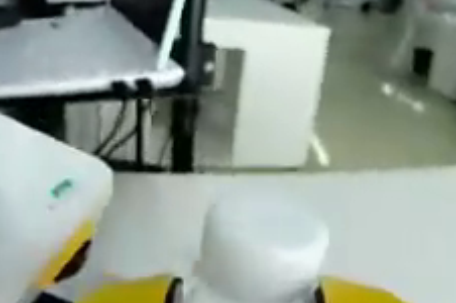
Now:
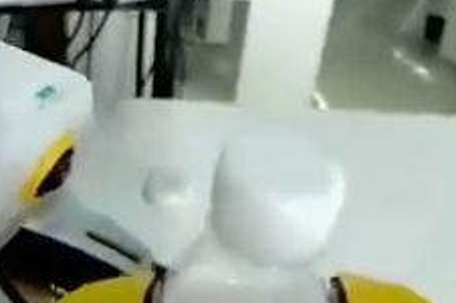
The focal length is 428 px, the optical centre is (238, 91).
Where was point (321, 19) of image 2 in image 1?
[316, 65]
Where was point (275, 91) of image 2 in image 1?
[272, 138]
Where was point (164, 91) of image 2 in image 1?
[184, 165]
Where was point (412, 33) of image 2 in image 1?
[400, 67]
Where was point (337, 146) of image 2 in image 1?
[358, 210]
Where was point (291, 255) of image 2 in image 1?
moved
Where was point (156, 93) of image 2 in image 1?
[176, 168]
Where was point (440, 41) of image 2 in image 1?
[429, 73]
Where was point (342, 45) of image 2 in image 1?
[332, 84]
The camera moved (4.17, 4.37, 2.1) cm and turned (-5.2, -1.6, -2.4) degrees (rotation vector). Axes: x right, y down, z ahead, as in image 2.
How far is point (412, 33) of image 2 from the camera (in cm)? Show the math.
Same point in image 1: (400, 67)
Lens distortion: too large to triangulate
Estimated depth ≈ 418.5 cm
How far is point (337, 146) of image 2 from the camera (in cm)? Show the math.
Same point in image 1: (358, 210)
Lens distortion: too large to triangulate
Estimated depth ≈ 48.7 cm
